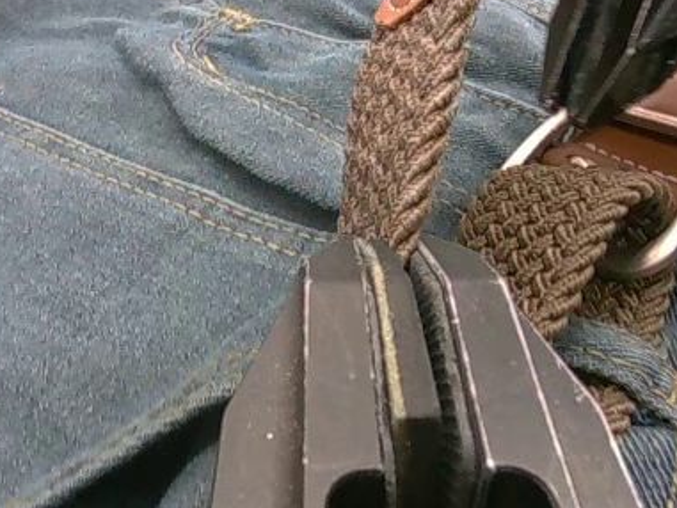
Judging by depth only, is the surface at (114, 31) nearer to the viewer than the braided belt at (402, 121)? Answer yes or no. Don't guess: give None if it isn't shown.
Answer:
No.
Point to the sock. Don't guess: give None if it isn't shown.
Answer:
None
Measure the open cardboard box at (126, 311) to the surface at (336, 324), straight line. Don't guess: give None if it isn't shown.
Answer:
None
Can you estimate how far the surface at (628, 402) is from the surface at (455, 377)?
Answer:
0.062 m.
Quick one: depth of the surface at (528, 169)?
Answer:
0.126 m.
